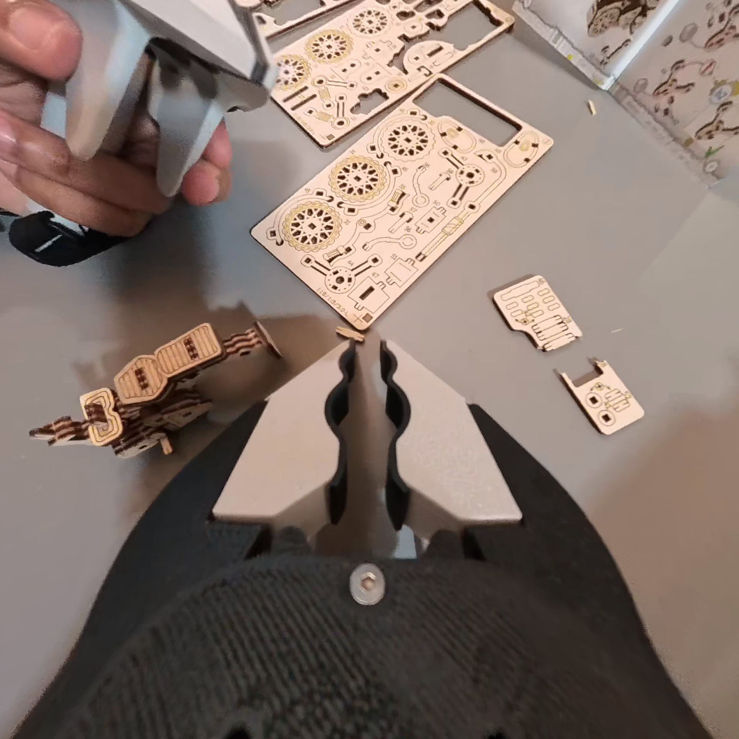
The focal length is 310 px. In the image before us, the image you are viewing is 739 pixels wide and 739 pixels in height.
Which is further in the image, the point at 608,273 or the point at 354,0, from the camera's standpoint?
the point at 354,0

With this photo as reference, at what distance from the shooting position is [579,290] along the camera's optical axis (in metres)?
0.160

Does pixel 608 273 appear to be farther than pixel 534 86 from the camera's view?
No

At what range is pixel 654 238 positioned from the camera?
16.6cm

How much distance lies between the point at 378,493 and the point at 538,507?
0.084 m

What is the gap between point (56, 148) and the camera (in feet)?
0.392

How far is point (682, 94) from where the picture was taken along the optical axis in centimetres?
17.0

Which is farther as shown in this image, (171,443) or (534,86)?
(534,86)

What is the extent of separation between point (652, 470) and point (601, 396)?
37 millimetres

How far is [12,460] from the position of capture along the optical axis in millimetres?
151

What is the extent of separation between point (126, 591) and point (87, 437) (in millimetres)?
104

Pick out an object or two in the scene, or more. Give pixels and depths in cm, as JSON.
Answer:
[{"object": "partly built wooden model", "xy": [132, 396], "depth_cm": 11.6}, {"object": "laser-cut wooden parts sheet", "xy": [403, 224], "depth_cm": 17.4}, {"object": "grey table", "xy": [599, 239], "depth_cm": 16.8}]

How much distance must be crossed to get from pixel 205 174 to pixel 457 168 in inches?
5.40

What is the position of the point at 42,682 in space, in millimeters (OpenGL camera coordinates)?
(-132, -127, -125)

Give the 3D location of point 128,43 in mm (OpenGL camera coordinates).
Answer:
(-66, 89, -85)

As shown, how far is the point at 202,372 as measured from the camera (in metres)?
0.158

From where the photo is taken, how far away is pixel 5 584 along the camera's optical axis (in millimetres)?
136

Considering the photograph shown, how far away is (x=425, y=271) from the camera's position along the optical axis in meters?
0.168
